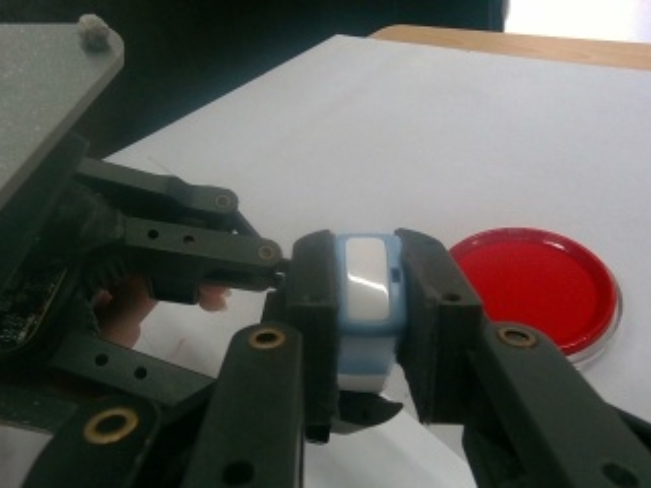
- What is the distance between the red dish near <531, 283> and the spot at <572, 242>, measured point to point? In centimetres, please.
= 2.9
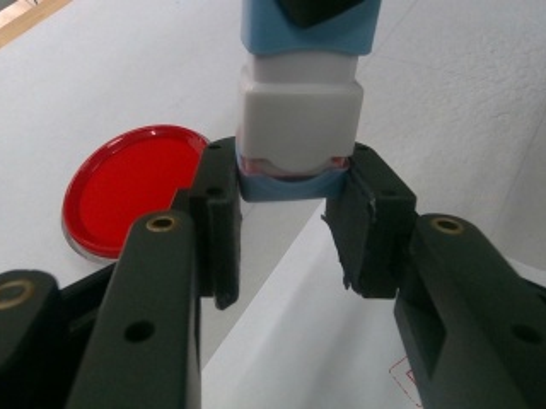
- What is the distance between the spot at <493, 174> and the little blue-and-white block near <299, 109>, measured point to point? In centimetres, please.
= 12.2
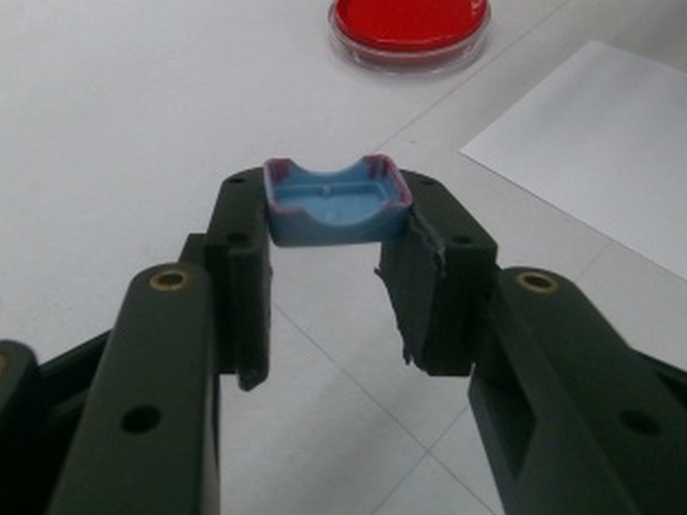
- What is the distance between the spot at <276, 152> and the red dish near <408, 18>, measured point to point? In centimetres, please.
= 10.2
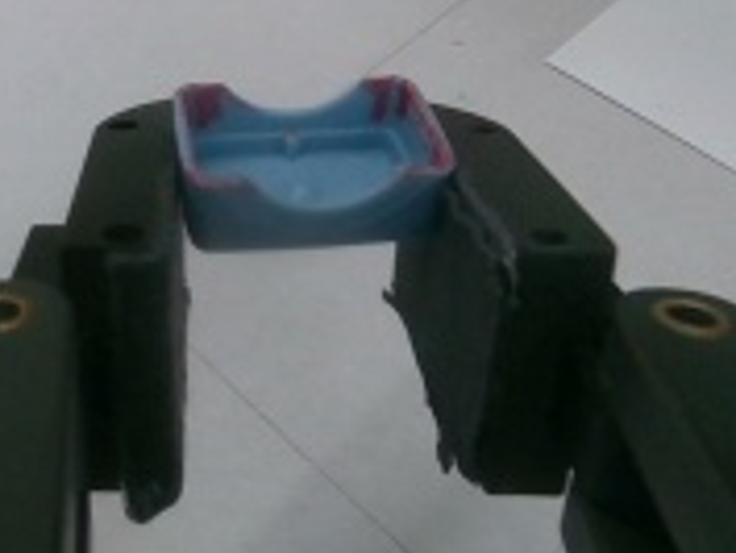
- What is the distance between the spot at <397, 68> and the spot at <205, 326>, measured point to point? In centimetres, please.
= 7.6
